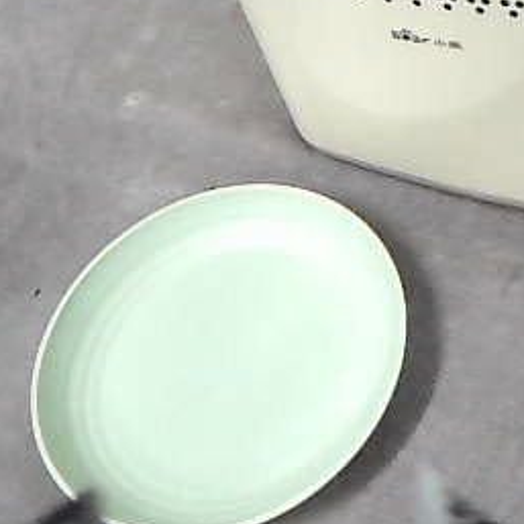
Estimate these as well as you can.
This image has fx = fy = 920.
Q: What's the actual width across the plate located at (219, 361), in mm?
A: Just about 189mm.
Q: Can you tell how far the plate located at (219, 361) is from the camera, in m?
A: Around 0.473m.
